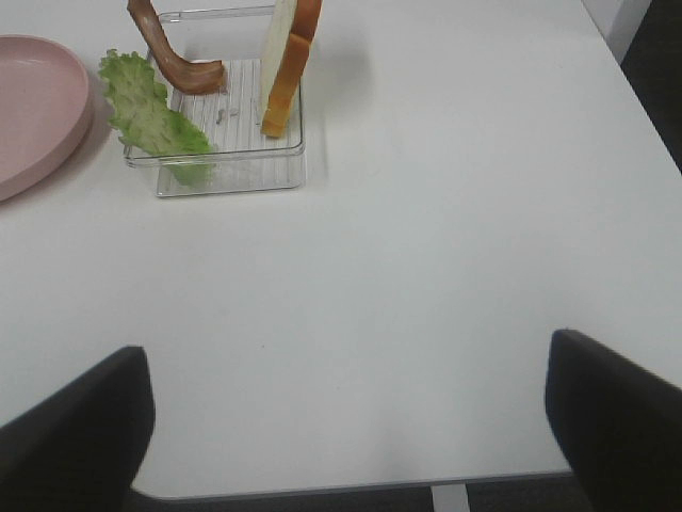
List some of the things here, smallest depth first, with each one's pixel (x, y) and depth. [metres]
1. bread slice: [291, 33], 0.380 m
2. clear plastic basket: [243, 159], 0.386 m
3. green lettuce leaf: [142, 115], 0.406 m
4. pink plate: [46, 102], 0.481 m

